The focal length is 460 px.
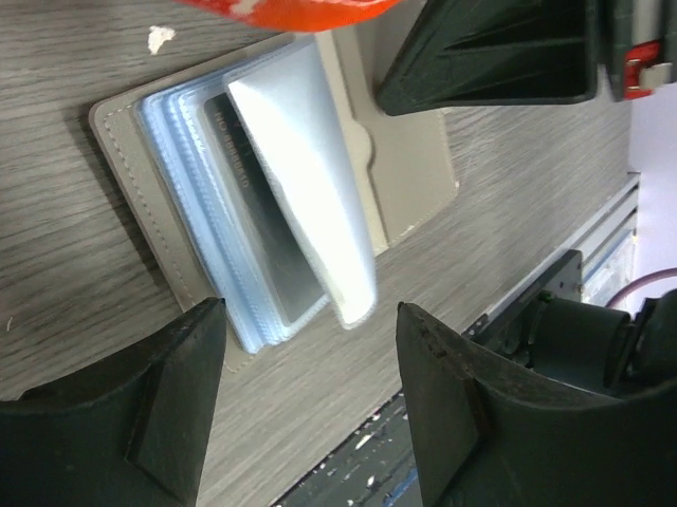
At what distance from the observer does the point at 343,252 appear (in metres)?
0.171

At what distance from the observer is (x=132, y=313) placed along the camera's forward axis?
0.469 feet

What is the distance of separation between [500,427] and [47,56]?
13.6 centimetres

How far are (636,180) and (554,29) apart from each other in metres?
0.488

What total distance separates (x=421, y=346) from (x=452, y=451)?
0.093 feet

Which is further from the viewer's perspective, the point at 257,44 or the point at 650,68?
the point at 257,44

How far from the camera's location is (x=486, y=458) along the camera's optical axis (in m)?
0.071

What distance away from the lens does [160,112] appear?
12.9 centimetres

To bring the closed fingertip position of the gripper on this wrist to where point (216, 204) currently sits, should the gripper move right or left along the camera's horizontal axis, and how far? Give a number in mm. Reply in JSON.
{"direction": "left", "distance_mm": 30}

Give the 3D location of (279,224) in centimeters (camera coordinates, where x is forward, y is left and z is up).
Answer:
(16.5, 2.1, 1.0)

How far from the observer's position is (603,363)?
1.018 ft

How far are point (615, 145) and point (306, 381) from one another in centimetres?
43.2

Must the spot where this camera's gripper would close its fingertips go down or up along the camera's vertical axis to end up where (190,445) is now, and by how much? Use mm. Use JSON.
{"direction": "down", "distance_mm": 27}

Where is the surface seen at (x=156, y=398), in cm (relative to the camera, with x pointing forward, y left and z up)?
(8.3, 3.4, -2.7)

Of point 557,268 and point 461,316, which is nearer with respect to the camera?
point 461,316

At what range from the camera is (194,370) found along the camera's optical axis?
0.108 metres

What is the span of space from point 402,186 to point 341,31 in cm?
7.4

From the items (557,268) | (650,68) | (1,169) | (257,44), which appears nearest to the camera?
(1,169)

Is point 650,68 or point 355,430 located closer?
point 650,68

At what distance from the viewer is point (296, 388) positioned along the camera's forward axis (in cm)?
20.1

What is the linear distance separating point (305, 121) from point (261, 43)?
0.114 ft

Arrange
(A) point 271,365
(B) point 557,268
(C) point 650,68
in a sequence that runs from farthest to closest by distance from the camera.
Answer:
(B) point 557,268 > (A) point 271,365 > (C) point 650,68

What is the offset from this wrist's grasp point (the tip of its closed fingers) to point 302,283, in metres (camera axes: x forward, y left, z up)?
(0.028, 0.005, 0.007)

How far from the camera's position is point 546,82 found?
165 millimetres

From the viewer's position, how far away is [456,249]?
0.923 feet

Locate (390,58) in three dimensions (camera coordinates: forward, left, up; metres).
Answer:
(0.202, -0.023, 0.086)

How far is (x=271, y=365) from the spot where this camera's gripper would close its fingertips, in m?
0.052
